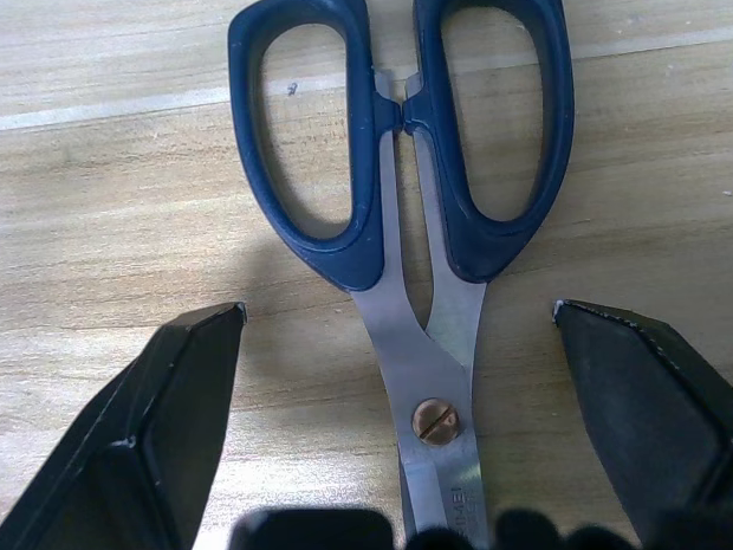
the depth at the dark-blue-handled scissors seen at (401, 193)? Tell me briefly.
The z-distance from the camera to the dark-blue-handled scissors seen at (401, 193) is 11.4 cm.

the depth at the spot at pixel (599, 271)? Tell me briefly.
The z-distance from the camera to the spot at pixel (599, 271) is 11.0 cm.

the depth at the spot at pixel (563, 125)? Tell me briefly.
The z-distance from the camera to the spot at pixel (563, 125) is 10.9 cm.

the depth at the spot at pixel (396, 122)? Tell me briefly.
The z-distance from the camera to the spot at pixel (396, 122) is 11.3 cm.

the depth at the spot at pixel (292, 364)? Tell me briefly.
The z-distance from the camera to the spot at pixel (292, 364) is 11.3 cm.

the depth at the spot at pixel (92, 160)? Tell me briefly.
The z-distance from the camera to the spot at pixel (92, 160) is 12.4 cm.

